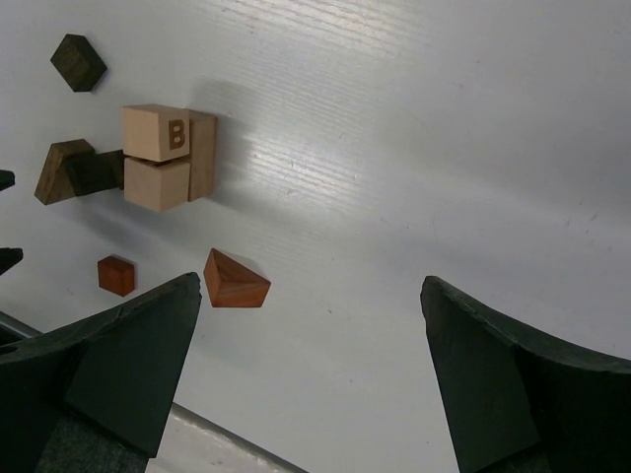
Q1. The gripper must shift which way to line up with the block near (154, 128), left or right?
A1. Confirmed: left.

